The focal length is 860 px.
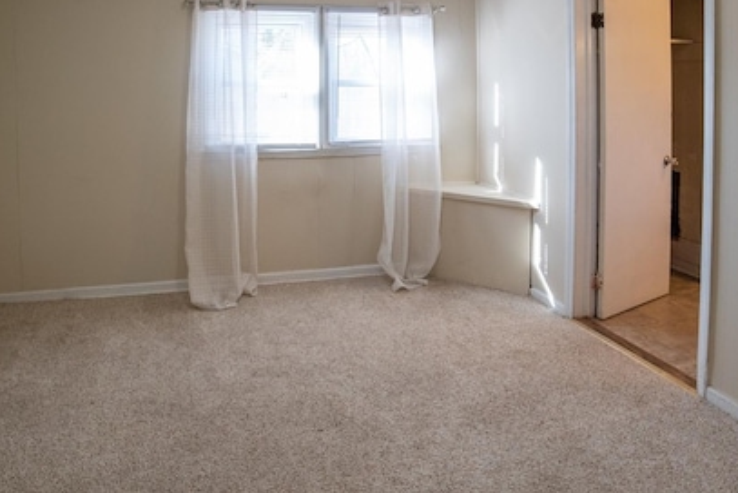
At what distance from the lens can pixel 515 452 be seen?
3.19 meters

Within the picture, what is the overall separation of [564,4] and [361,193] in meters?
2.00

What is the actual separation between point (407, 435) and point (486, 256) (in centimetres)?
256

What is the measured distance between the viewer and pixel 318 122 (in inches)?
237

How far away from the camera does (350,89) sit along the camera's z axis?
603 cm

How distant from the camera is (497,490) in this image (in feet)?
9.48

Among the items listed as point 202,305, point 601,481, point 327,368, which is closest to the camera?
point 601,481

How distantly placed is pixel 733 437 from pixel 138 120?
13.6 ft

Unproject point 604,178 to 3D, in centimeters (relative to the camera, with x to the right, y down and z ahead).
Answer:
(137, -40, 490)

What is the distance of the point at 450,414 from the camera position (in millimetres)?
3592

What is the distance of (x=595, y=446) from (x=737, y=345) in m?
0.79

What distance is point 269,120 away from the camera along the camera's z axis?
5940 mm

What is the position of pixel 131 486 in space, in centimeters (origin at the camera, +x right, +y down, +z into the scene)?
(-82, 83, 303)

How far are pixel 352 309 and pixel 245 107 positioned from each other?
148cm

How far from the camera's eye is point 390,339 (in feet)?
15.4

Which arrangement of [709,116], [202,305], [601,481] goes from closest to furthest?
[601,481] < [709,116] < [202,305]

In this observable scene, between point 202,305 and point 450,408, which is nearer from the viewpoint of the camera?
point 450,408

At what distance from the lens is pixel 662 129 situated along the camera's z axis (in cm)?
517

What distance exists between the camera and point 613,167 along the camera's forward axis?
4.93m

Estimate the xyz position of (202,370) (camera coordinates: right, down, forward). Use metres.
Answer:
(-0.81, 0.61, 4.27)

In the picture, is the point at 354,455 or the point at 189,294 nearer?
the point at 354,455

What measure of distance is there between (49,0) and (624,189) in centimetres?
371
